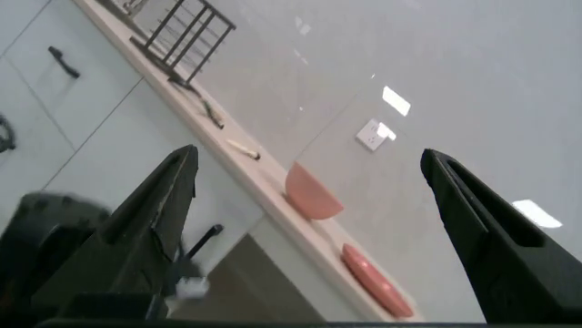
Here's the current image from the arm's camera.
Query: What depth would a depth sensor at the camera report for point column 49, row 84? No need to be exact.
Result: 69 centimetres
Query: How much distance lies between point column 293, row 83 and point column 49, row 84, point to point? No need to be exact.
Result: 76 centimetres
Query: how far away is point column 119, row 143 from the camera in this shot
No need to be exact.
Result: 61 centimetres
